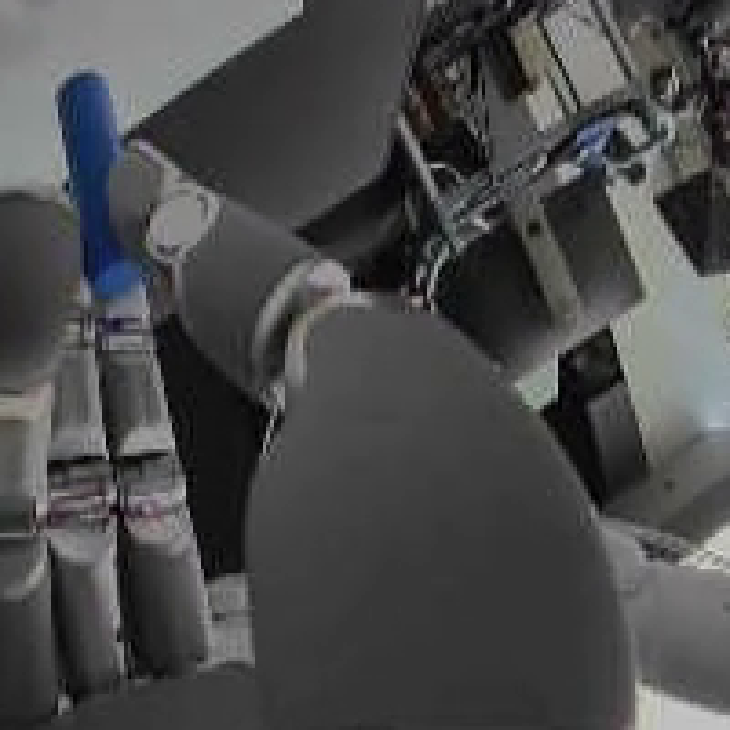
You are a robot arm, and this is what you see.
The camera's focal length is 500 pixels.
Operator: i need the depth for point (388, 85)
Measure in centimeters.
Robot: 36.2
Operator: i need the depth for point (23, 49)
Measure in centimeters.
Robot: 11.7
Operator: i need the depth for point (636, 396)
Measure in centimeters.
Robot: 289.3
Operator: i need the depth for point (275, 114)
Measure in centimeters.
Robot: 29.4
